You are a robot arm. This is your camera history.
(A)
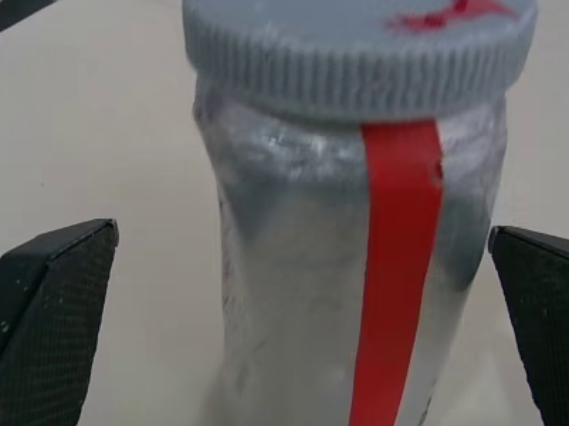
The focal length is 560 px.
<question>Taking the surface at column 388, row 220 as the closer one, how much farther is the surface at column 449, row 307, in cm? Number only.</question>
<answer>2.4</answer>
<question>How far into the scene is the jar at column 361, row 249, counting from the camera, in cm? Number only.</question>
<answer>8.0</answer>
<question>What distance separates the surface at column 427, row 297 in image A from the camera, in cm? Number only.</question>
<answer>9.2</answer>
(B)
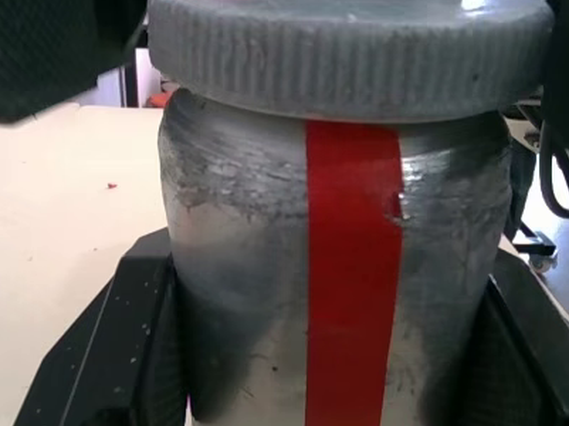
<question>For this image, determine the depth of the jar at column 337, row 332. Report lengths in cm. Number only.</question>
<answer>6.4</answer>
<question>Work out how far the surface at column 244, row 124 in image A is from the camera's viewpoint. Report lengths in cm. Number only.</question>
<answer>7.5</answer>
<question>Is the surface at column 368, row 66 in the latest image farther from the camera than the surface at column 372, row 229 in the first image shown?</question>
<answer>No</answer>
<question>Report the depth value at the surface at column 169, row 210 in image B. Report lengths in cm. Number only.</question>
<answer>7.0</answer>
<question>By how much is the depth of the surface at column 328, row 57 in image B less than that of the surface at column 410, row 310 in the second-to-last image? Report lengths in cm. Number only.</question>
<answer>3.8</answer>
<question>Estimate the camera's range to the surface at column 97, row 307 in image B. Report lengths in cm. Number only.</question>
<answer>6.9</answer>
